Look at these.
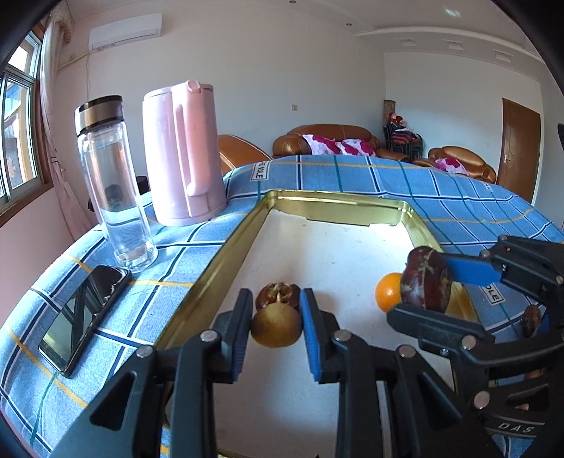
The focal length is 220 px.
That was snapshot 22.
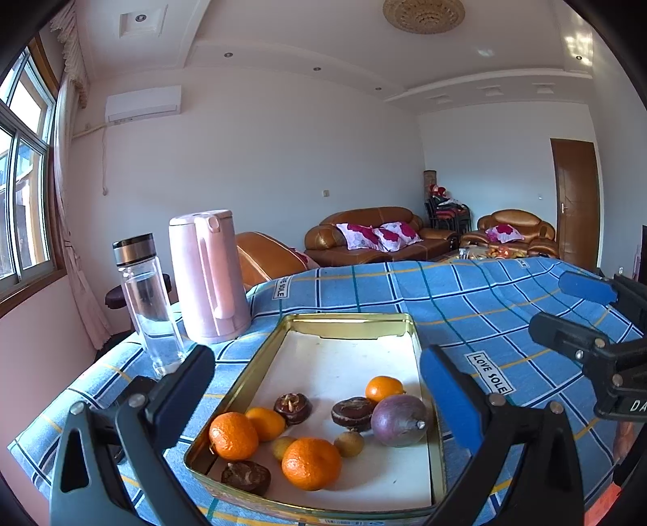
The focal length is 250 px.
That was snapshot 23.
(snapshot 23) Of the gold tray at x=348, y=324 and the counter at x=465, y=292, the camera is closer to the gold tray.
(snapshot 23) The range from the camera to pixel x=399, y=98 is 3.2 m.
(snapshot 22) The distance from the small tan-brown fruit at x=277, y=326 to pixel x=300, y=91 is 3.2 m.
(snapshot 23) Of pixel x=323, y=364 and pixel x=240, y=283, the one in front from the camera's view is pixel x=323, y=364.
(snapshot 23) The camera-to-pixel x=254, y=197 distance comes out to 2.5 m.
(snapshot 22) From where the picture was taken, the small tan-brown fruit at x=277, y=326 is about 0.1 m away.
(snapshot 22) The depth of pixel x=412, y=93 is 2.9 m.
